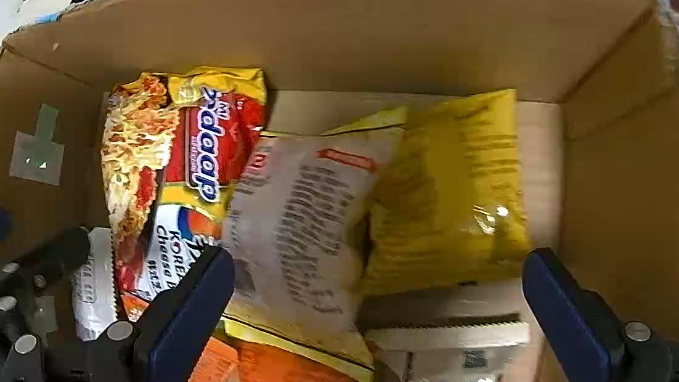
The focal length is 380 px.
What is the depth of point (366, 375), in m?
0.148
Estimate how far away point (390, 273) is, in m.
0.176
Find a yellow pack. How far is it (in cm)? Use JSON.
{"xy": [446, 215], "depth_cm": 17.6}
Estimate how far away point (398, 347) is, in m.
0.175
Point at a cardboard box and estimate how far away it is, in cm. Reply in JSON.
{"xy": [586, 48], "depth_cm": 13.5}
